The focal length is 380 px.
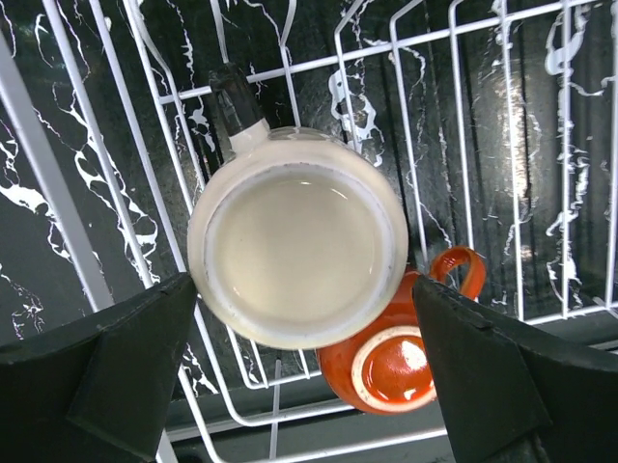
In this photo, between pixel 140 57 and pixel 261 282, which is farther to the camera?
pixel 140 57

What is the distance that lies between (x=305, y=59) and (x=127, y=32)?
0.339ft

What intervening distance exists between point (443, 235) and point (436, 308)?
0.453 feet

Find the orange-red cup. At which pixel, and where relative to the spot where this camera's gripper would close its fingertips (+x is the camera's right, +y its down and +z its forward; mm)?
[385,372], offset (39, 49, 37)

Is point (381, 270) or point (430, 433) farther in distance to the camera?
point (430, 433)

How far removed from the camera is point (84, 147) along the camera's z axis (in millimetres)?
233

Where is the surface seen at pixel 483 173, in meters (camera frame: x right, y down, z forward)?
(0.111, -0.040, 0.241)

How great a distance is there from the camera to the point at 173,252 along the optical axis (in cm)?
24.8

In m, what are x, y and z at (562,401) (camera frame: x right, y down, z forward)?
(0.043, 0.029, 0.064)

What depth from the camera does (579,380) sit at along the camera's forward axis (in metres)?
0.060

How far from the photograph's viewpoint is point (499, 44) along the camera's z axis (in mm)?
219

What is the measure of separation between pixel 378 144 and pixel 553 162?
0.114 m

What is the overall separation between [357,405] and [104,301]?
135 mm

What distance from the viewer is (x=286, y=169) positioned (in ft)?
0.412

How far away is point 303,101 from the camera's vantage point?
22.7 cm

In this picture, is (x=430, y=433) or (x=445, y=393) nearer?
(x=445, y=393)

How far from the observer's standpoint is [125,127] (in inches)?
9.05

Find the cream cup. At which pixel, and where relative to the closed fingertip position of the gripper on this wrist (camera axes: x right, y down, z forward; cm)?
(294, 246), offset (-0.4, -1.5, -1.4)

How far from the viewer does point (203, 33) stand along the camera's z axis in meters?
0.216
